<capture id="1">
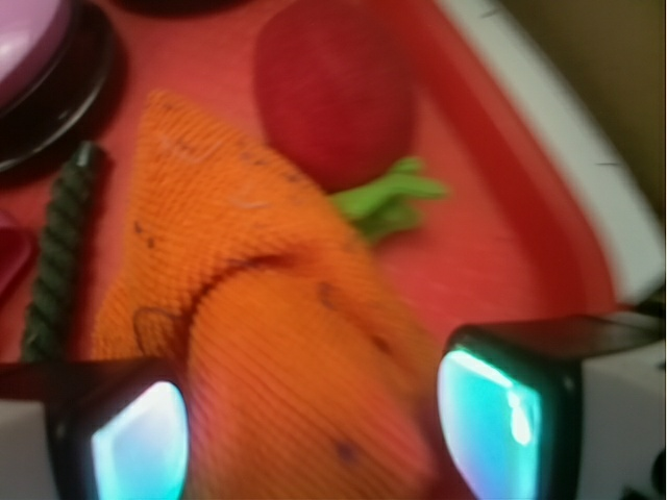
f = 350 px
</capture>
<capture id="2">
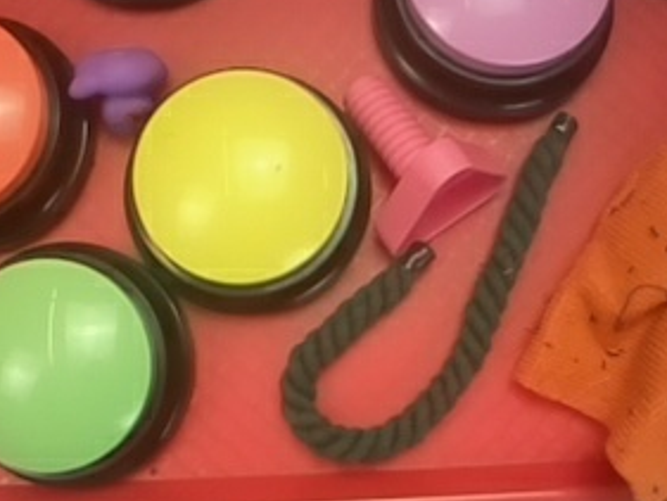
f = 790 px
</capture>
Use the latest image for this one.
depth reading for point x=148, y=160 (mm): 263
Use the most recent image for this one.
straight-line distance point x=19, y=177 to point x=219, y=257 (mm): 73
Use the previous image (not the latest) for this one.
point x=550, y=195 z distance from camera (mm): 99
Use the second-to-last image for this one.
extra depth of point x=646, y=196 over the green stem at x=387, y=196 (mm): 27
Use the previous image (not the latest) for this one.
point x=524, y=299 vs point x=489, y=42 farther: point x=489, y=42
